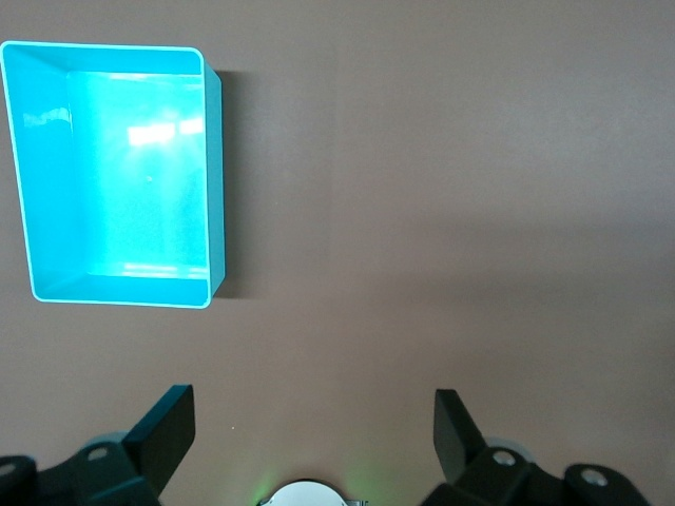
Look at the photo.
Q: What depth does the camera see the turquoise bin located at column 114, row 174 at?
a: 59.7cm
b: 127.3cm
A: a
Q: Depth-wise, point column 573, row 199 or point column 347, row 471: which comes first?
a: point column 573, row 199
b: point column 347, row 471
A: a
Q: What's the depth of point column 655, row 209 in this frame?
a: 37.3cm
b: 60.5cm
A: b
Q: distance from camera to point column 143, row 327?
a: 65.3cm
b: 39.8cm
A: a
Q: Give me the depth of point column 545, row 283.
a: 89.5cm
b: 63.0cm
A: b
